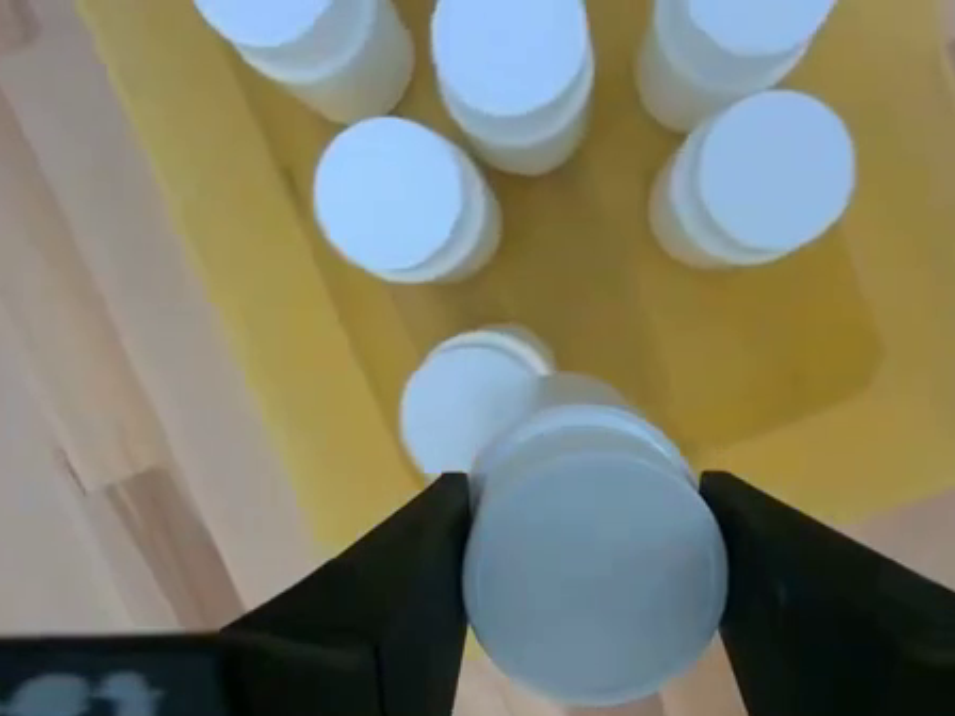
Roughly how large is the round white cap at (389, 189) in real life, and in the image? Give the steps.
Physical size: about 3.5 cm
Opposite edges: (356, 264), (419, 125)
Size in pixels = sqrt((419 - 356)^2 + (264 - 125)^2) = 153 px
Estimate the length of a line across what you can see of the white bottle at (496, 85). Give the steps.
Physical size: about 3.6 cm
Opposite edges: (440, 85), (591, 85)
Size in pixels = 591 - 440 = 151 px
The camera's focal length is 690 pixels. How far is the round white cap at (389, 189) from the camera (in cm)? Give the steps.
Depth = focal length * physical size / size in pixels = 690 * 3.5 / 153 = 15.8 cm
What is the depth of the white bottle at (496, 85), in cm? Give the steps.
Depth = focal length * physical size / size in pixels = 690 * 3.6 / 151 = 16.5 cm
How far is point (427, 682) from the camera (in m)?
0.077
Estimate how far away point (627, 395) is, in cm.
23.6
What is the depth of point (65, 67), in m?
0.231
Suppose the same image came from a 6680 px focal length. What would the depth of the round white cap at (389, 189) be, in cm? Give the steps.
Depth = focal length * physical size / size in pixels = 6680 * 3.5 / 153 = 152.8 cm
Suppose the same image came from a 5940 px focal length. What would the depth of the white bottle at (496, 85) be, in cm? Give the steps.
Depth = focal length * physical size / size in pixels = 5940 * 3.6 / 151 = 141.6 cm
